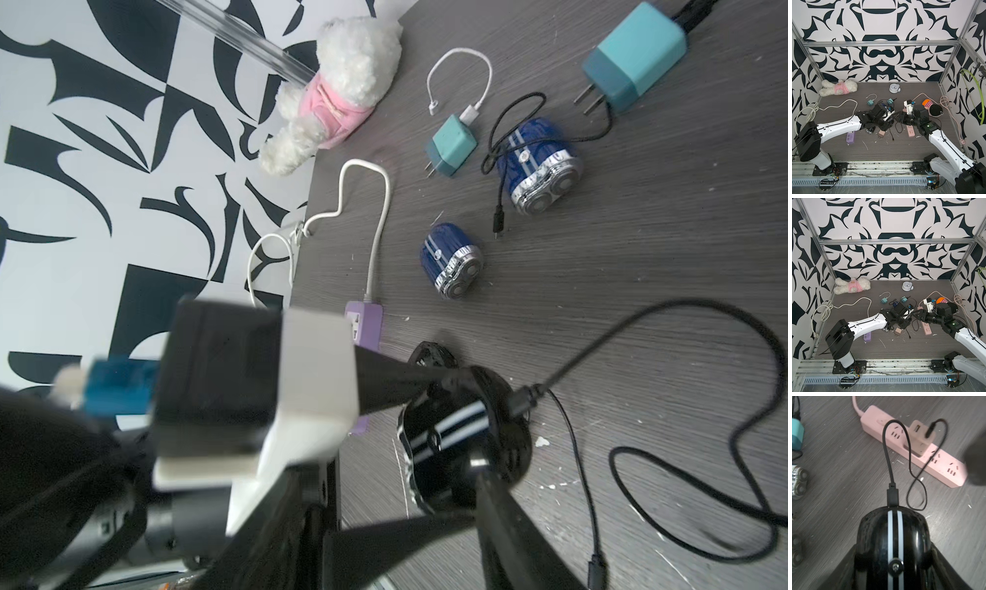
Seen from the camera, point (53, 318) lies further off than point (300, 329) by about 47 cm.
From the look of it, point (242, 275) is 74 cm from the camera.
Of point (266, 226) and point (465, 564), the lower depth value goes to point (465, 564).
